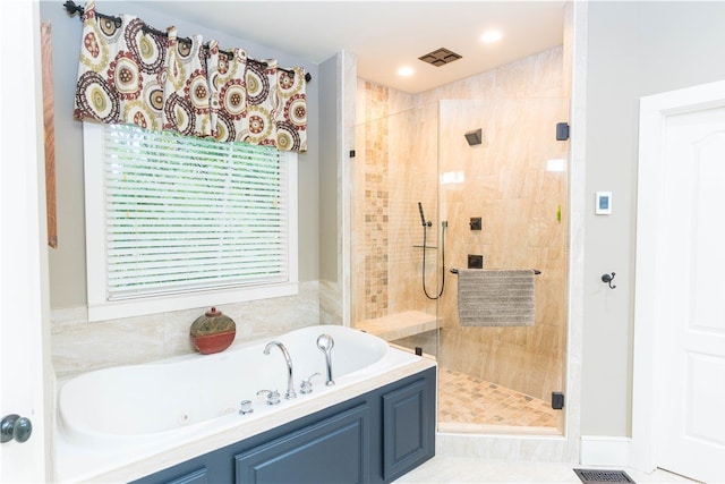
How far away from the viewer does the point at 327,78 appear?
2.97m

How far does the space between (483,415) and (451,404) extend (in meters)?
0.22

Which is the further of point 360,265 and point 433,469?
point 360,265

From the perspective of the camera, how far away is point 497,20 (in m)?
2.42

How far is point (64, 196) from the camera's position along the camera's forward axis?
2.04 metres

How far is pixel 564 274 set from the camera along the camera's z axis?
226 centimetres

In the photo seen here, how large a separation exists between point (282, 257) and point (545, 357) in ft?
6.81

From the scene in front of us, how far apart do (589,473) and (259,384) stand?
2059 millimetres

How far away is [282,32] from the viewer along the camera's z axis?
2.54 m

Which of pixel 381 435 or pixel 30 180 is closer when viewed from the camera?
pixel 30 180

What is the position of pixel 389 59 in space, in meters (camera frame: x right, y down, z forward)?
(0.21, -1.46, 2.99)

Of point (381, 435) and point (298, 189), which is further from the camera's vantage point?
point (298, 189)

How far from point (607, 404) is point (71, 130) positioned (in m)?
3.44

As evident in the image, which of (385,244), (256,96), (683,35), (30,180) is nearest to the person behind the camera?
(30,180)

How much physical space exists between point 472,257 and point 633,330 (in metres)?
1.03

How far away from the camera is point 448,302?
2705 mm

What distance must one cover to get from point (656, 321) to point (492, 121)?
1628 millimetres

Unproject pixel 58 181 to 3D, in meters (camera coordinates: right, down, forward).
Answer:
(-1.65, -0.33, 2.02)

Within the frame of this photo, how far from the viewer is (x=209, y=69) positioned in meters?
2.44

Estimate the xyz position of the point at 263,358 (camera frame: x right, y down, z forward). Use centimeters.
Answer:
(-67, 79, 252)

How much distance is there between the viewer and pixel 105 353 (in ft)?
7.11

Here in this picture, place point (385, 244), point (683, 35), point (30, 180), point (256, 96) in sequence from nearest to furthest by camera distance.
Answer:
point (30, 180) < point (683, 35) < point (256, 96) < point (385, 244)

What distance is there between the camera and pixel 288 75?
2.81m
